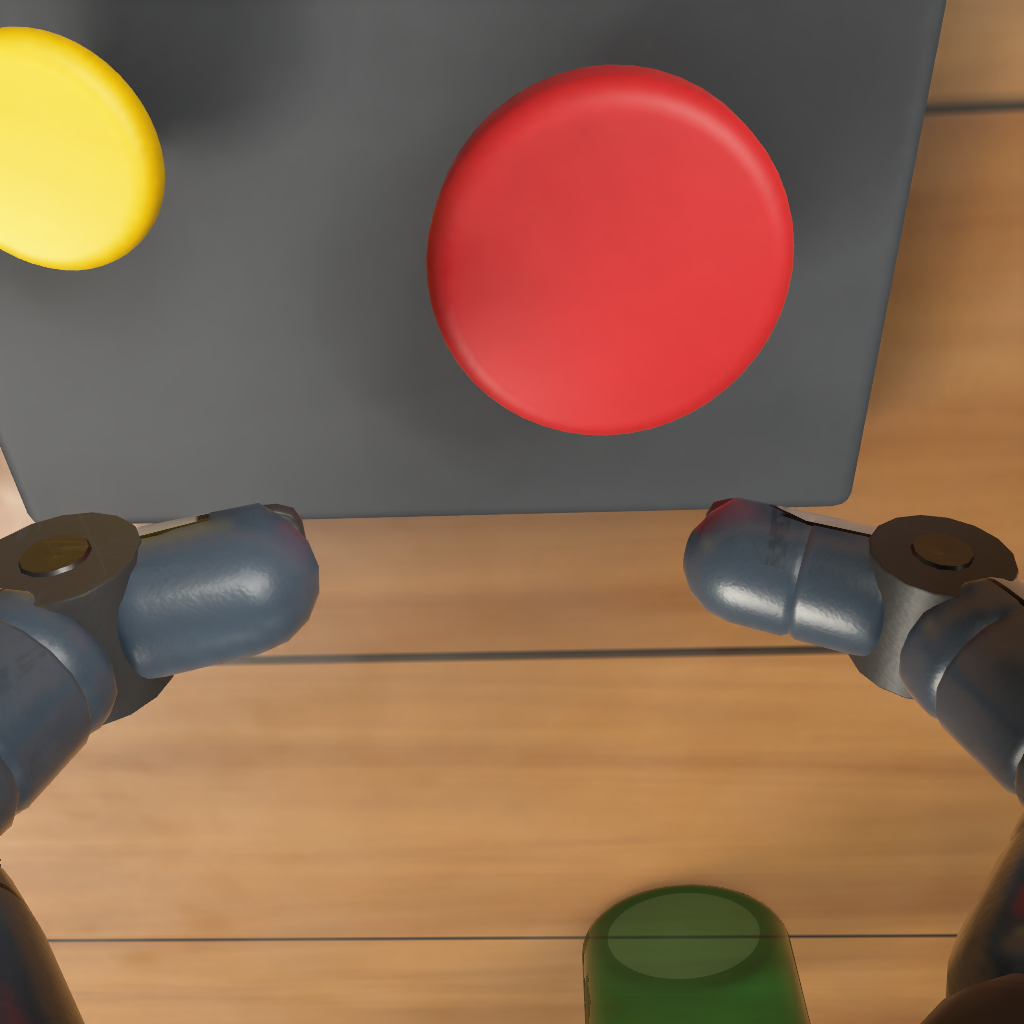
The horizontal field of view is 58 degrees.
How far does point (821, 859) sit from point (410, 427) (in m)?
0.22

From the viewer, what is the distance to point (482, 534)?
0.768 ft

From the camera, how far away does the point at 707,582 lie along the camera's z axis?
11.4cm

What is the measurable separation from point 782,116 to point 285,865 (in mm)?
276

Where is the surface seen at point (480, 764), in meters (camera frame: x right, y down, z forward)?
(-0.010, 0.078, 0.283)

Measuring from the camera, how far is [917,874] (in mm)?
309

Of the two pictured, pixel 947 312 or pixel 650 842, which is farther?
pixel 650 842

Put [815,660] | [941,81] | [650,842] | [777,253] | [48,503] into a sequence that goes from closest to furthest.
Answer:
[777,253]
[941,81]
[48,503]
[815,660]
[650,842]

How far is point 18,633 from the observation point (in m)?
0.10

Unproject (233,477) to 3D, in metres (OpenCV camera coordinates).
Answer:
(-0.059, -0.007, 0.193)

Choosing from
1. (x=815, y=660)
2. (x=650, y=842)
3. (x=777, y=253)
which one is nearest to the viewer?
(x=777, y=253)

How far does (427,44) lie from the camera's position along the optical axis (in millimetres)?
146

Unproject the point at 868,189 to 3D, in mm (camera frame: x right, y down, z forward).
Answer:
(61, -55, 157)

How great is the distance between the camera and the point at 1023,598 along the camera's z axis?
98 mm

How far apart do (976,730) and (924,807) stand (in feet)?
0.74

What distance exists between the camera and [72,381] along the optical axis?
181 millimetres

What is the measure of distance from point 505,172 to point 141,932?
324mm

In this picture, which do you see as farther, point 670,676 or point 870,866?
point 870,866

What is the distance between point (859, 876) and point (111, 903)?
0.26 m

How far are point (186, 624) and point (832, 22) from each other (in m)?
0.13

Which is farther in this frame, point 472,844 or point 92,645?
point 472,844

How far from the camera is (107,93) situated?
128 millimetres

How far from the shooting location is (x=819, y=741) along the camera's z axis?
27.4 centimetres
